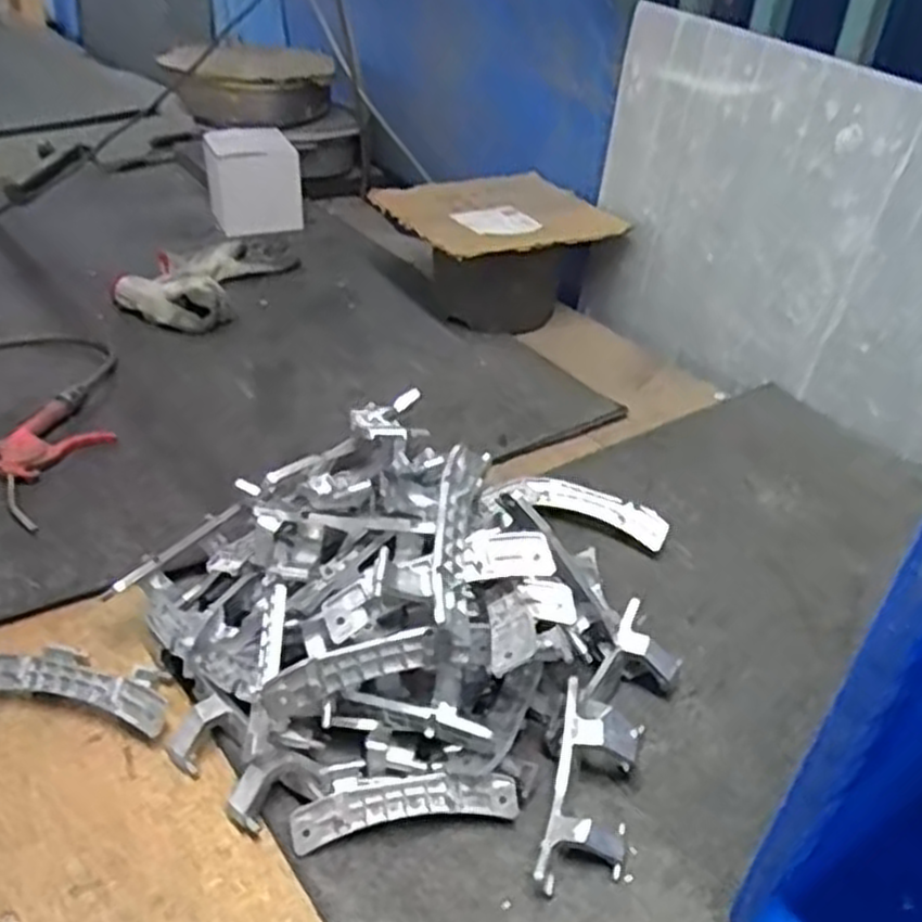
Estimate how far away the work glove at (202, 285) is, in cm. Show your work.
Opposite edges: (112, 299), (300, 262)
Real span: about 27.6 cm
Apparent span = sqrt((300 - 112)^2 + (299 - 262)^2) = 192 px
Focal length: about 850 px
Distance from the camera = focal length * real span / apparent span = 850 * 27.6 / 192 = 122.2 cm
